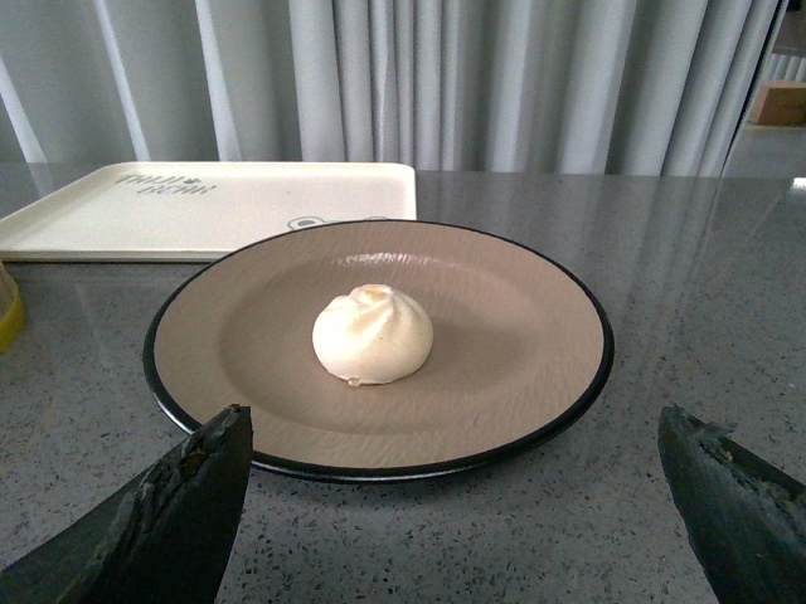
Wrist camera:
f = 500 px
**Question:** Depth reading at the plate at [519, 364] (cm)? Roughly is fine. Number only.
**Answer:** 24

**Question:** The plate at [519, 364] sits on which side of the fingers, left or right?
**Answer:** right

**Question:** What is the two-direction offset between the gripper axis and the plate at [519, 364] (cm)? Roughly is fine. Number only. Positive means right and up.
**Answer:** [5, -8]

